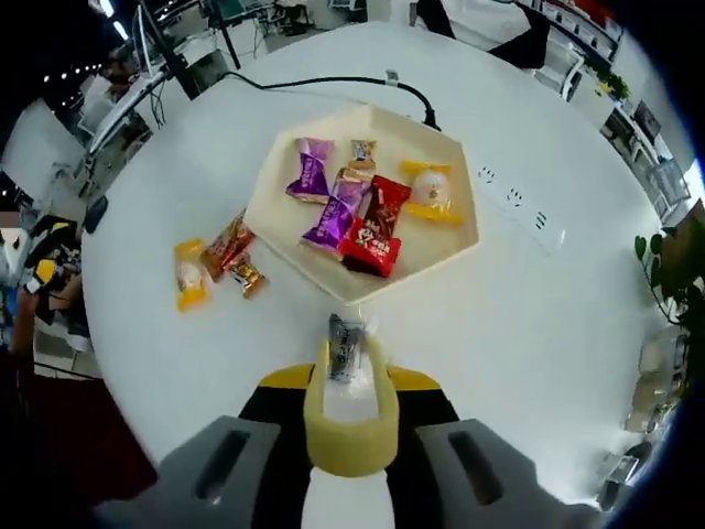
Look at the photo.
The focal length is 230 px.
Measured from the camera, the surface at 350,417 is 0.158 m away.
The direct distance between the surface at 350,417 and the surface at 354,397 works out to 0.018 m.
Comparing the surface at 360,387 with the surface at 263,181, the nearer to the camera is the surface at 360,387.
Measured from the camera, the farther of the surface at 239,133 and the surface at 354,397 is the surface at 239,133.
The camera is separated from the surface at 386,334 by 0.177 m.
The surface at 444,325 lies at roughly 0.175 m from the camera.
